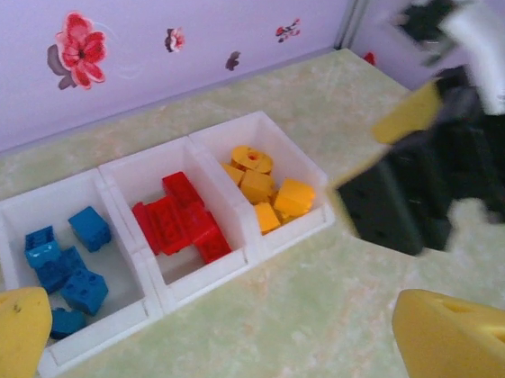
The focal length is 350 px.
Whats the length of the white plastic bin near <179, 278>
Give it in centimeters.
18.3

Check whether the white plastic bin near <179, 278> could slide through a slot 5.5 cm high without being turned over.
No

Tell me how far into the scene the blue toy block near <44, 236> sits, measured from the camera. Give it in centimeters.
40.2

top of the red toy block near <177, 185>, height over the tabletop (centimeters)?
2.9

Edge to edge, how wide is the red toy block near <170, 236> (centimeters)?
3.4

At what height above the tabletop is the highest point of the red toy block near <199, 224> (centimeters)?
4.7

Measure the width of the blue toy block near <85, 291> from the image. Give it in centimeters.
4.3

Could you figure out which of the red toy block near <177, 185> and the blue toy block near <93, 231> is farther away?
red toy block

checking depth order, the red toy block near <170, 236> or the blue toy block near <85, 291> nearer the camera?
blue toy block

